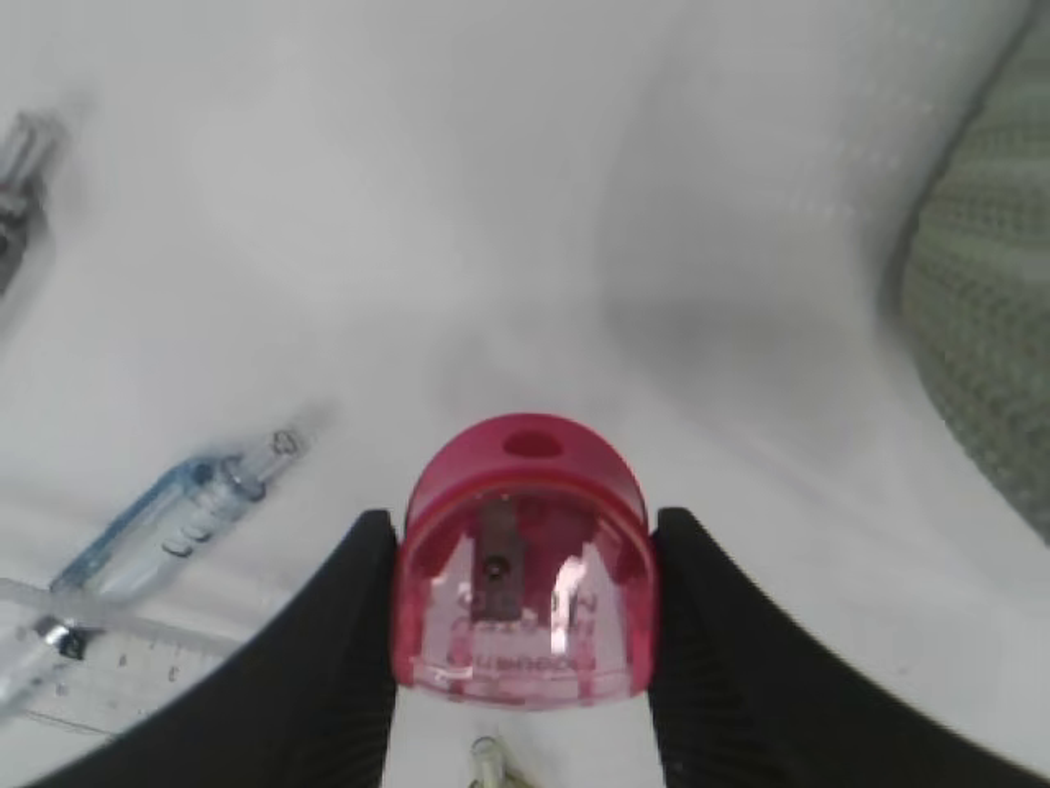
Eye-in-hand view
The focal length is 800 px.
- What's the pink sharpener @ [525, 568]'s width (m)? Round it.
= 0.03
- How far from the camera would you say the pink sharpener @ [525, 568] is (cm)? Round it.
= 10
